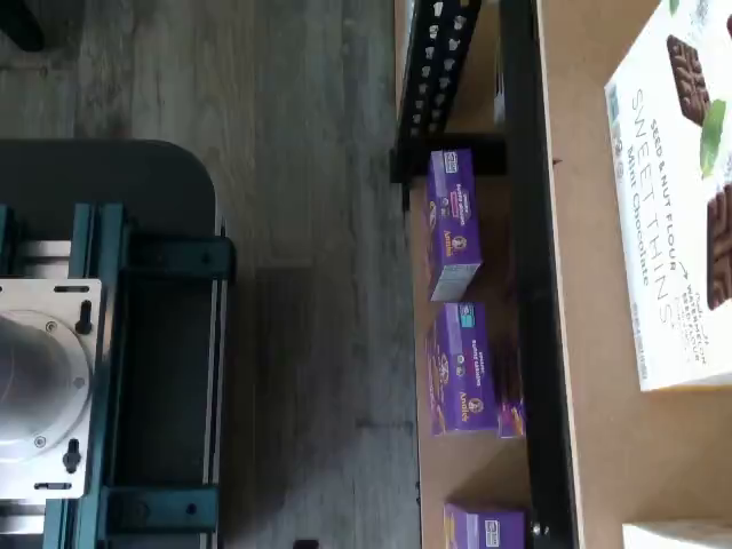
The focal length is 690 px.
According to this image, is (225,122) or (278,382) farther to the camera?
(225,122)

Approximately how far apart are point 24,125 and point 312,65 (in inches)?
18.10

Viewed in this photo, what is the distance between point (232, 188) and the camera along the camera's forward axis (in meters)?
1.058

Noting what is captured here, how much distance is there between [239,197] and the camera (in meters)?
1.054

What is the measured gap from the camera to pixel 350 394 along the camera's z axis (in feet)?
3.249

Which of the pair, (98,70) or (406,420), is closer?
(406,420)

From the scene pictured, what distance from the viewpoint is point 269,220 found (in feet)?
3.430

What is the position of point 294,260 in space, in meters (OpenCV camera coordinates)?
(-0.122, -0.040, 1.032)

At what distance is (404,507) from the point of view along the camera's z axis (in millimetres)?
959

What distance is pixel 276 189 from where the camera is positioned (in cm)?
105.7

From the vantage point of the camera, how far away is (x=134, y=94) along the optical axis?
109.6 centimetres

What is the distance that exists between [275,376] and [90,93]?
54.1 centimetres

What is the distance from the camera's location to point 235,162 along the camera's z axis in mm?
1067

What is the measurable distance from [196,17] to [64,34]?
0.701 feet

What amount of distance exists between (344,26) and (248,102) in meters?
0.201

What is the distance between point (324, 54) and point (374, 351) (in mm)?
488

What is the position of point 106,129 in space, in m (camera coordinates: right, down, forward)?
(-0.419, -0.245, 1.082)

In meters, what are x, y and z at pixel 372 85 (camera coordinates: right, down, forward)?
(-0.006, -0.321, 1.099)

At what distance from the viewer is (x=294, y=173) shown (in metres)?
1.062

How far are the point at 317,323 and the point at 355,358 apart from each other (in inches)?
3.01

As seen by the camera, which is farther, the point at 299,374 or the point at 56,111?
the point at 56,111
